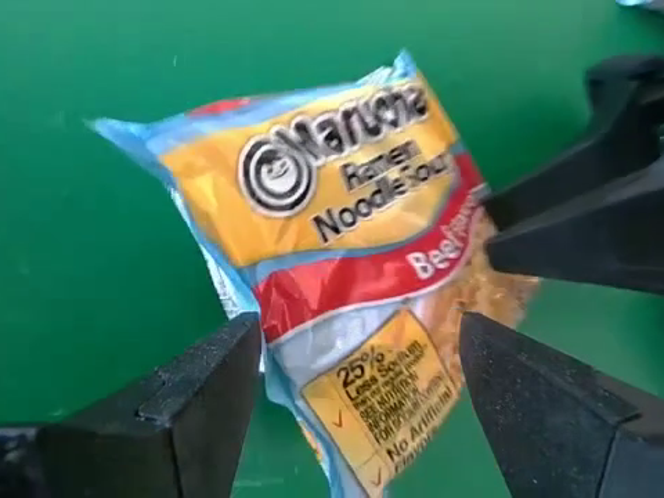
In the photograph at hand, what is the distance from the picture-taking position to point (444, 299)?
0.485ft

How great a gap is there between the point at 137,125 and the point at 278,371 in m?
0.098

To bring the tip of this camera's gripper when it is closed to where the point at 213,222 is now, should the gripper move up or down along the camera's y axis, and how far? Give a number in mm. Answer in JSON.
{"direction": "up", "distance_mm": 27}

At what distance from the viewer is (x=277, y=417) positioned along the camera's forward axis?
0.156 meters

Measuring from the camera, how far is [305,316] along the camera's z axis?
0.122 m

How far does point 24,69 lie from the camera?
0.461ft

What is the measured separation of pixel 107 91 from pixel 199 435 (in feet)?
0.421

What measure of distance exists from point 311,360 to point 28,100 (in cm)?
12.2

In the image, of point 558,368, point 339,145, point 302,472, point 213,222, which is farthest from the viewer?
point 302,472

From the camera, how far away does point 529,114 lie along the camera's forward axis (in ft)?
0.725

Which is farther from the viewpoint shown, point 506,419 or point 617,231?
point 617,231

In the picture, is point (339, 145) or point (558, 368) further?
point (339, 145)

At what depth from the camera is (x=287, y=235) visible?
12.4 centimetres

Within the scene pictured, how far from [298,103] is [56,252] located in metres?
0.088

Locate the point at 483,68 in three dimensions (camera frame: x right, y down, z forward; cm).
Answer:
(7.1, -8.5, 21.3)

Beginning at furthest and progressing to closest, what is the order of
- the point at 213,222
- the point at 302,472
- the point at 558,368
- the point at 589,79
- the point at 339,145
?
the point at 589,79, the point at 302,472, the point at 339,145, the point at 213,222, the point at 558,368

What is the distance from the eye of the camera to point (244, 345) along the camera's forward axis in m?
0.089

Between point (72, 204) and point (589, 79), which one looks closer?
point (72, 204)

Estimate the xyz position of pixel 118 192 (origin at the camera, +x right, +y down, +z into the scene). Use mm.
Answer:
(-71, -19, 146)

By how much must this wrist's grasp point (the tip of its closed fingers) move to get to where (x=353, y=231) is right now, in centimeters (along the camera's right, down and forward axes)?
(-0.1, -2.5, 2.5)

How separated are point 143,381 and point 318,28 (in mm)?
160

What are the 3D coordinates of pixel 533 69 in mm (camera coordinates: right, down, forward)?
(101, -90, 226)

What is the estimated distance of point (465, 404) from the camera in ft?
0.608

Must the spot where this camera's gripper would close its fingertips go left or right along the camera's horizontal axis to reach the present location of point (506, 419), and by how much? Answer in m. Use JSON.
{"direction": "right", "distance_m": 0.025}

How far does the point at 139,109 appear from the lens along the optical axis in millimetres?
152

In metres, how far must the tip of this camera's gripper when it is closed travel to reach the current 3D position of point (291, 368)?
0.023
